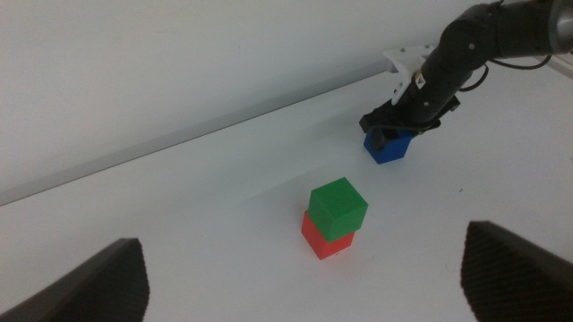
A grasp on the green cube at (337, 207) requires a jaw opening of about sixty-five millimetres.
